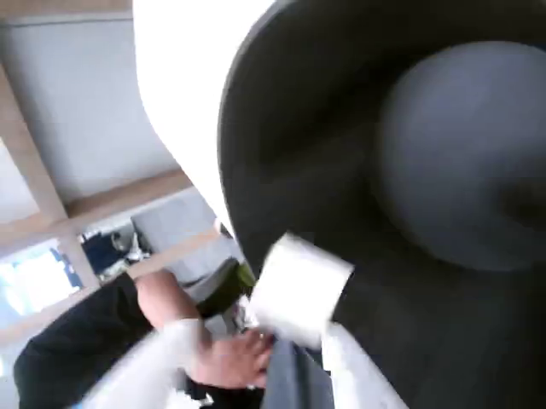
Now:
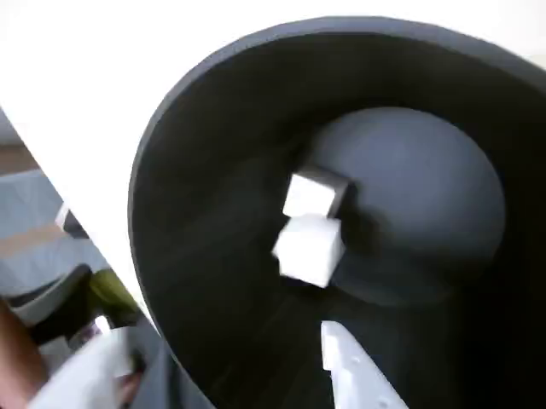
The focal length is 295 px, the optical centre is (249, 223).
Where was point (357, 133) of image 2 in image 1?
[430, 77]
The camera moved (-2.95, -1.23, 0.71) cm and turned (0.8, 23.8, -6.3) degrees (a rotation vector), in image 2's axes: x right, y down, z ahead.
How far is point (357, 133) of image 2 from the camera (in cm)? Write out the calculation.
In image 1: (430, 77)
Lens distortion: small
With the camera's turn undone = (430, 77) rotated by (-0.8, -23.8, 6.3) degrees = (300, 115)
Disparity in x = 300 - 357 = -57 px
Pixels from centre = 300 - 249 = 51 px
Depth = (focal length × move right - pixels from centre × move ahead) / disparity = (295 × (-2.95) - 51 × 0.71) / (-57) = (-870.25 - 36.21) / (-57) = -906.46 / (-57) = 15.9 cm
